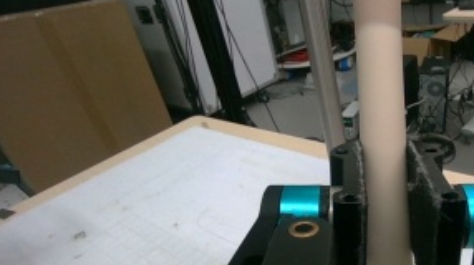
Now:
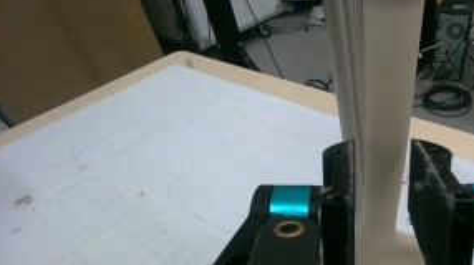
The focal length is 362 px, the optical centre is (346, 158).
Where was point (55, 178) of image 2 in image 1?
[103, 217]
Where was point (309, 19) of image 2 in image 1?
[303, 84]
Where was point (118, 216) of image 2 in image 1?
[158, 241]
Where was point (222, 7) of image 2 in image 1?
[228, 78]
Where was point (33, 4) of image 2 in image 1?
[62, 82]
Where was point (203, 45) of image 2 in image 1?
[207, 111]
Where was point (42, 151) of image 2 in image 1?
[89, 198]
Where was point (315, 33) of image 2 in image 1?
[309, 97]
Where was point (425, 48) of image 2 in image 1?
[410, 105]
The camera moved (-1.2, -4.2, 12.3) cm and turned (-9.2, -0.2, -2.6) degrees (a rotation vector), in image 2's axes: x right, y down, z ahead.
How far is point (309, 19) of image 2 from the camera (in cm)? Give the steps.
In image 1: (303, 84)
Lens distortion: small
Without the rotation = (303, 84) rotated by (9.2, 0.2, 2.6) degrees = (307, 19)
Shift in x = 307 − 309 = -2 px, too small to triangulate
Estimated depth ≈ 272.3 cm
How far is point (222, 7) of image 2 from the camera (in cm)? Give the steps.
In image 1: (228, 78)
Lens distortion: small
Without the rotation = (228, 78) rotated by (9.2, 0.2, 2.6) degrees = (229, 9)
Shift in x = 229 − 222 = 7 px, too small to triangulate
Estimated depth ≈ 142.9 cm
